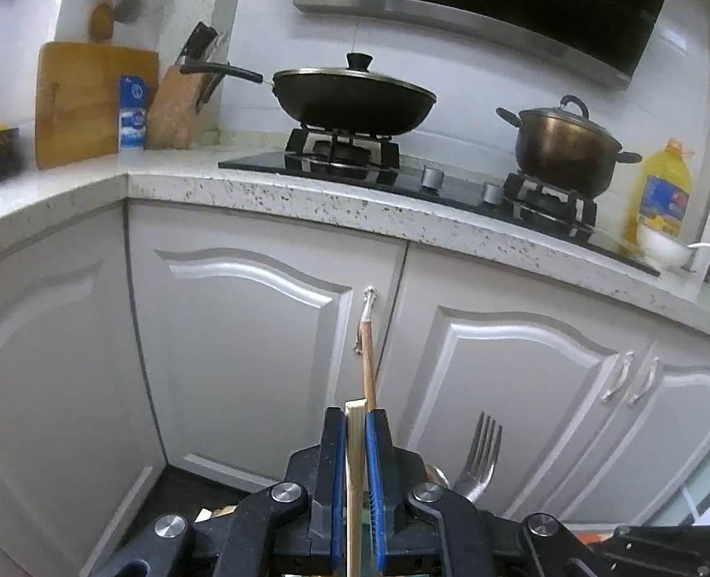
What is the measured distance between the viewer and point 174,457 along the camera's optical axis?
0.775 meters

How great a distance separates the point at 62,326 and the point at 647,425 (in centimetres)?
104.7

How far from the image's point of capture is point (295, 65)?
90.6 centimetres

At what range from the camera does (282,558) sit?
0.060m

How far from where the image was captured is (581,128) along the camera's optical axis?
22.34 inches

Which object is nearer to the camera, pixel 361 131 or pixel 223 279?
pixel 223 279

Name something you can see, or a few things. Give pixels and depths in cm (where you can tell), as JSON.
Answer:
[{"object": "wok", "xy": [355, 97], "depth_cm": 58.1}, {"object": "metal fork", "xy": [480, 458]}, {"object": "speckled countertop", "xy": [297, 191], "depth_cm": 45.9}, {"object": "pale bamboo chopstick", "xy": [355, 519]}, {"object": "cutting board", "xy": [84, 100], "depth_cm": 57.9}, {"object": "pot", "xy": [564, 142], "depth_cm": 59.5}]

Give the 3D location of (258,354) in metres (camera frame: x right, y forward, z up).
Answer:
(-0.158, 0.595, -0.107)

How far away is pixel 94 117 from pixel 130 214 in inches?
14.12

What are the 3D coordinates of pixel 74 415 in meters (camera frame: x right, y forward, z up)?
(-0.458, 0.457, -0.192)

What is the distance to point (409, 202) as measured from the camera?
487 millimetres

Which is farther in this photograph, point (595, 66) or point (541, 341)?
point (595, 66)

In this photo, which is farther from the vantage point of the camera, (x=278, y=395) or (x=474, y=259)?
(x=278, y=395)

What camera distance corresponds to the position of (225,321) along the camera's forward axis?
1.900ft

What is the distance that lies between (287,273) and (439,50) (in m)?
0.769

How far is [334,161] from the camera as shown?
0.672 meters

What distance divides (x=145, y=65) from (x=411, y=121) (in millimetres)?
689

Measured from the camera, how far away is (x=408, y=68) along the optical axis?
878mm
